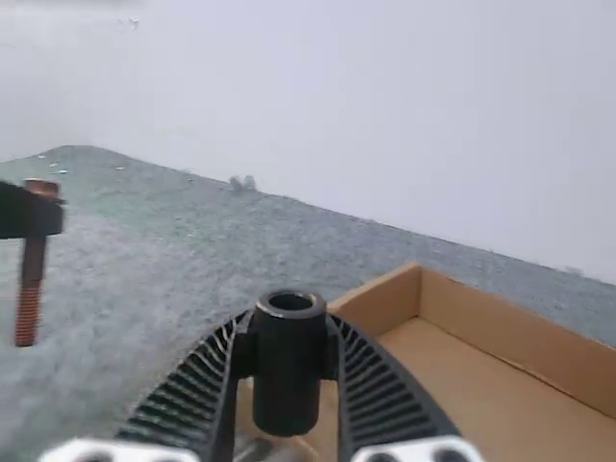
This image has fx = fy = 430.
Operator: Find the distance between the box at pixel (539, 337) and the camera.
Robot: Around 25.1 cm
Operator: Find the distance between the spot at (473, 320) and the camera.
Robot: Around 27.9 cm
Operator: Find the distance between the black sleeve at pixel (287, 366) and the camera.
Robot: Around 11.5 cm
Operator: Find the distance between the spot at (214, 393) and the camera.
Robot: Around 9.0 cm
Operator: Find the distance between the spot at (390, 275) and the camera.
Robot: Around 28.0 cm
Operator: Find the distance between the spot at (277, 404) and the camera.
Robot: Around 11.9 cm
